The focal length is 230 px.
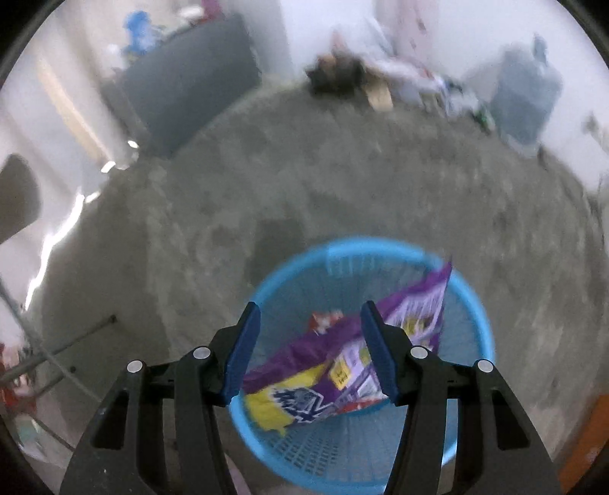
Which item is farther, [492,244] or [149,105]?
[149,105]

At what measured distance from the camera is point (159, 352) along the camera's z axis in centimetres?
40.9

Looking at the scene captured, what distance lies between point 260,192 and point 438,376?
21.32 inches

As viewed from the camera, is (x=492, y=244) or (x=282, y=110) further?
(x=282, y=110)

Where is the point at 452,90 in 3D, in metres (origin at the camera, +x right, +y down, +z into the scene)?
(0.490, -0.564, 0.553)

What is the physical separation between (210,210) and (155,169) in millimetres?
396

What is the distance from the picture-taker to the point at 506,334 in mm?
328

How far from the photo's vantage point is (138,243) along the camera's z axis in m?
0.544

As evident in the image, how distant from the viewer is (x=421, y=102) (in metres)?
0.647

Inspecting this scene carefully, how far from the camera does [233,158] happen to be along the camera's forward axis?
2.025ft

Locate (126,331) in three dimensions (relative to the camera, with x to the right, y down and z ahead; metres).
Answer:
(-0.458, 0.193, 0.436)

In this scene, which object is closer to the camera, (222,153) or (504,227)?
(504,227)

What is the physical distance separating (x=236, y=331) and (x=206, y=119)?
91.5 cm

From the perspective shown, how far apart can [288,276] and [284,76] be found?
1.018 meters

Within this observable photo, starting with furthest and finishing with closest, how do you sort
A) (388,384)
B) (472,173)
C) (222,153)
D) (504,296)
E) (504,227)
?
(222,153)
(472,173)
(504,227)
(504,296)
(388,384)

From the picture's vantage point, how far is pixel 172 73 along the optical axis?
50.0 centimetres

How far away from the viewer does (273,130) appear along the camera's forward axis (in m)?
0.648

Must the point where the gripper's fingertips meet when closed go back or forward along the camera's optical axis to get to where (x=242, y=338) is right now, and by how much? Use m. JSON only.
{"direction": "back", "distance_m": 0.040}

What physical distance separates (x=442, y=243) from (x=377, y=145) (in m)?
0.313

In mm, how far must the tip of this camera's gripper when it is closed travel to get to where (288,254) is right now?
341

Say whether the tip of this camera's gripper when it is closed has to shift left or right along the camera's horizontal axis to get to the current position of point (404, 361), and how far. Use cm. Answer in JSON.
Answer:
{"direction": "right", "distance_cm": 3.3}

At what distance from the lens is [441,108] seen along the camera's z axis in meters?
0.618

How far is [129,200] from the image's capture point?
63.9cm

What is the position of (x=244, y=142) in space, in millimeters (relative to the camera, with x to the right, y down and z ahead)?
(-199, -340, 643)

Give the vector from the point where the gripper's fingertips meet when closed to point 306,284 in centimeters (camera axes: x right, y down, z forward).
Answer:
(-0.5, -0.6, 11.1)

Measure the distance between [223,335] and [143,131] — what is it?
85.9 centimetres

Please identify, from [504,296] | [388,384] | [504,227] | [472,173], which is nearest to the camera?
[388,384]
